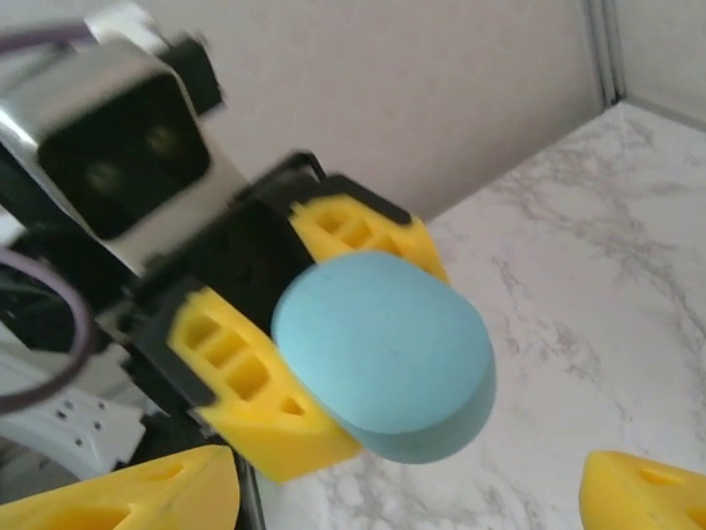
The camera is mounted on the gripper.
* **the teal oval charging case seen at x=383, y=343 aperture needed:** 39 mm.
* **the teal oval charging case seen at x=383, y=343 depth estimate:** 119 mm.
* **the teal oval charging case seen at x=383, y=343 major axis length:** 60 mm.
